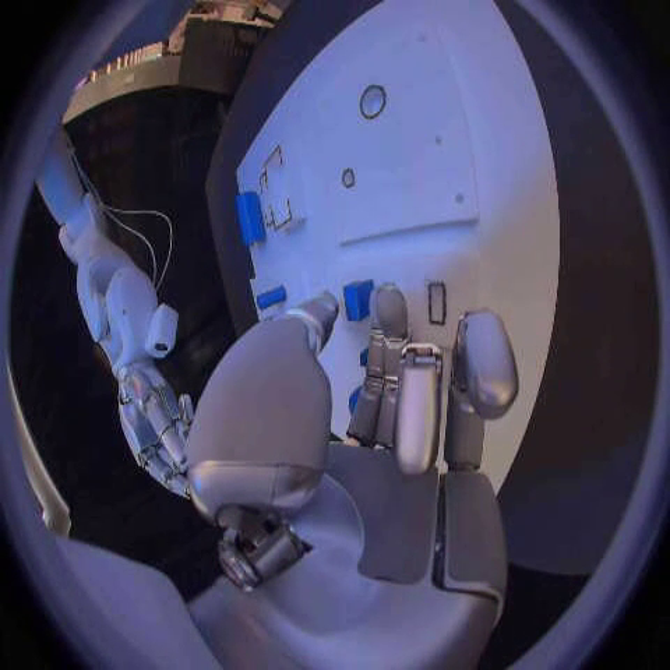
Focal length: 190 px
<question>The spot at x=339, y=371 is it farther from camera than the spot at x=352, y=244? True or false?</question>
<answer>True.</answer>
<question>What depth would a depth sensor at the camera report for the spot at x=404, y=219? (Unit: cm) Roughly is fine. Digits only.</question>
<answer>11</answer>
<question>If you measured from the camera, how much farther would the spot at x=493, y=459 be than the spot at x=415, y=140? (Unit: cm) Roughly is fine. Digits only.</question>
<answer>3</answer>
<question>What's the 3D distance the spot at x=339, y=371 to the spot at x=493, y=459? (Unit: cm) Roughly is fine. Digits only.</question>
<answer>18</answer>
